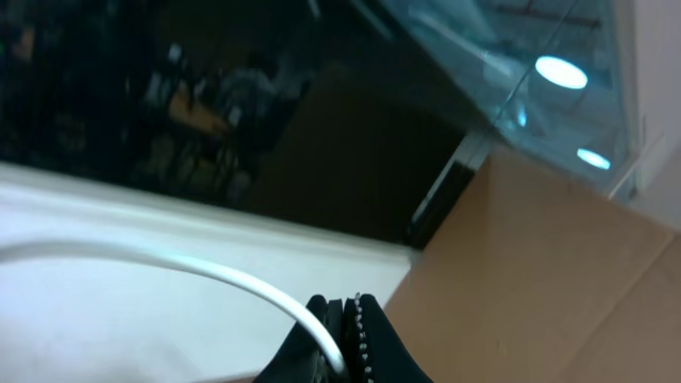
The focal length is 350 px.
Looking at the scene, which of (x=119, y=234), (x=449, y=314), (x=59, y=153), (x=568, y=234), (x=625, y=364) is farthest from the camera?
(x=449, y=314)

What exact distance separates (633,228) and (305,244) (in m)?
0.687

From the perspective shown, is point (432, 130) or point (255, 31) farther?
point (432, 130)

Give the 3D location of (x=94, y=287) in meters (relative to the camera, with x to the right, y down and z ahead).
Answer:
(-0.349, 0.134, 0.479)

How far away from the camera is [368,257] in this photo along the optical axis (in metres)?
0.867

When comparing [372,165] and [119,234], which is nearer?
[119,234]

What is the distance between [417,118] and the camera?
0.798 m

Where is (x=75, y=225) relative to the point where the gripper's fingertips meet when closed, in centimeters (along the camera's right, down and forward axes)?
(-33.1, 0.7, 32.8)

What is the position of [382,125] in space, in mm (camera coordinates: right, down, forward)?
(83, -144, 739)

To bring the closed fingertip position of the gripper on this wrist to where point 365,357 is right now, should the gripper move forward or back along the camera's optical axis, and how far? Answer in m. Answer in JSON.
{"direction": "back", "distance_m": 0.030}

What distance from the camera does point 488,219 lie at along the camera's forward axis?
909 millimetres

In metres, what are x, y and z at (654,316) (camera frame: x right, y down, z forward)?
(0.605, 0.241, 0.665)

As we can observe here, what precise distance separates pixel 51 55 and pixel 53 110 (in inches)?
2.45

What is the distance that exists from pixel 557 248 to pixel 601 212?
121mm

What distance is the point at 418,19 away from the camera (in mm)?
657

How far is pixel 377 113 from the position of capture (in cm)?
71.5

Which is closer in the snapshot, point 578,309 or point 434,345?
point 578,309

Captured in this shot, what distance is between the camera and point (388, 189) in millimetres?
864

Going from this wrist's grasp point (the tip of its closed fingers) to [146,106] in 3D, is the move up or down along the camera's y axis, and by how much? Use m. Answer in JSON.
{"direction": "up", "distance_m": 0.148}

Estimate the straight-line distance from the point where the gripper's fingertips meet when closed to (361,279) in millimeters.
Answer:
825

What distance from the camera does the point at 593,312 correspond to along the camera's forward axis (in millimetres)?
727

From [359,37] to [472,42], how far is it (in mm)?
330

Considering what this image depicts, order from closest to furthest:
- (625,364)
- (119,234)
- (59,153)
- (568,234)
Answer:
(59,153)
(119,234)
(625,364)
(568,234)

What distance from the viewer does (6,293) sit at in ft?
1.369

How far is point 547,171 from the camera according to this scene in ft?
2.772

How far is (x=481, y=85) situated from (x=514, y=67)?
0.137 metres

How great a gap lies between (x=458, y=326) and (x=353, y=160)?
52.6 centimetres
